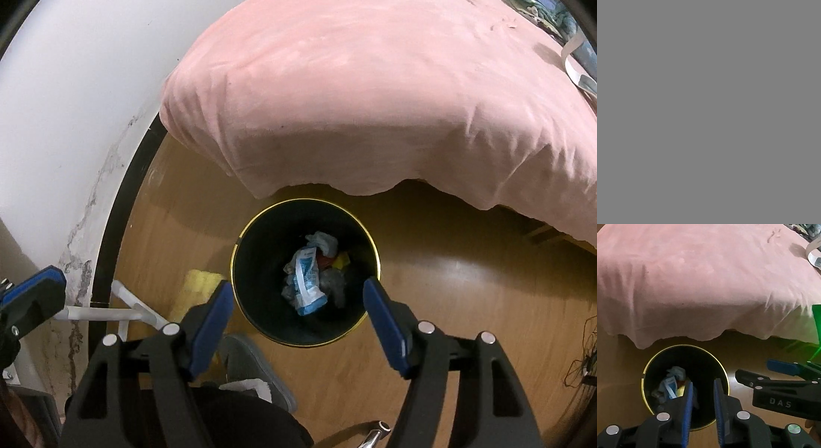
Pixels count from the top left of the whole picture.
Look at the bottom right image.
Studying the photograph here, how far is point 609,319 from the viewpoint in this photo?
41.6cm

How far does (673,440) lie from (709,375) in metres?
0.50

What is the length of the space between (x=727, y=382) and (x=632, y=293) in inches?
13.74

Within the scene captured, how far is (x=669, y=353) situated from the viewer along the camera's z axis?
48.4 centimetres

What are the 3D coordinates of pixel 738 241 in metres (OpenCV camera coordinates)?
(0.120, -0.378, 0.573)

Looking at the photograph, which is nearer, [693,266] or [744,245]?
[693,266]

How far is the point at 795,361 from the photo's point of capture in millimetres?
933

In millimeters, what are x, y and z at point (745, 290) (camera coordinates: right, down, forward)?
(95, -117, 406)

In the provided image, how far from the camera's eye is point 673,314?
1.278ft

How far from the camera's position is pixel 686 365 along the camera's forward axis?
1.938 feet

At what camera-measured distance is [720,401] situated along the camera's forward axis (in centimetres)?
9.1

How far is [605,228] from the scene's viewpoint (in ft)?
1.16

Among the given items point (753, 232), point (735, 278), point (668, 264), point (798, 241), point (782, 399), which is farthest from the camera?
point (798, 241)

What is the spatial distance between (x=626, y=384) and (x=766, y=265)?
0.71 meters

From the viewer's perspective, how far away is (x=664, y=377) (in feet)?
1.91

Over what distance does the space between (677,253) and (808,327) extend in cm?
56.0

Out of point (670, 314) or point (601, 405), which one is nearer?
point (670, 314)
